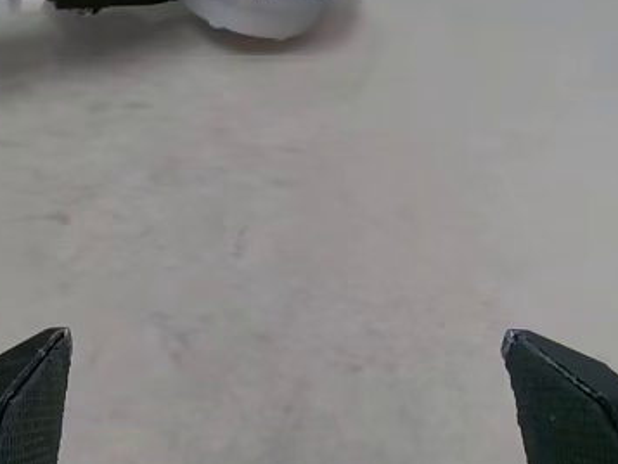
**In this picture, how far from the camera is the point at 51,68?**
about 0.331 meters

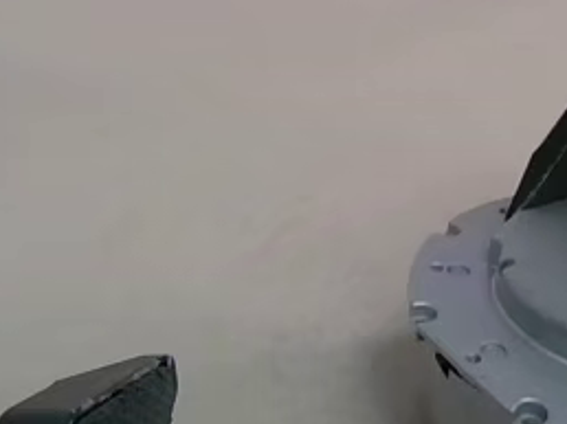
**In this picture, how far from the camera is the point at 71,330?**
about 0.227 meters

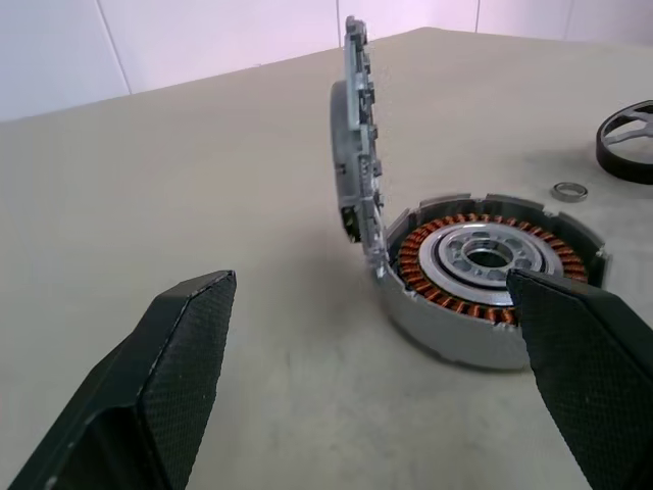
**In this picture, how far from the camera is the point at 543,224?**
about 0.173 meters

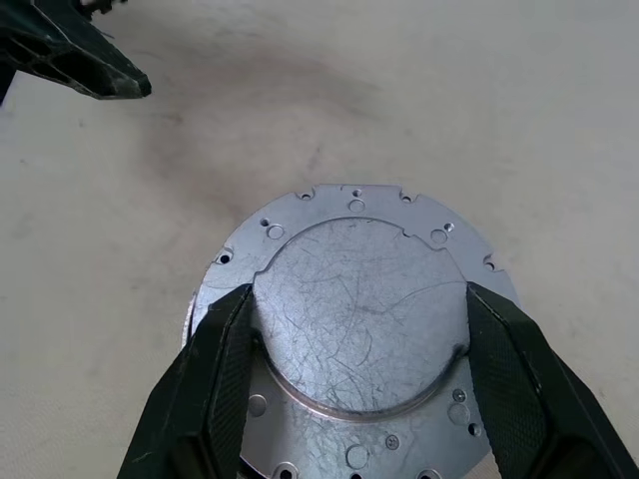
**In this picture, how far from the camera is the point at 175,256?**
about 0.152 meters

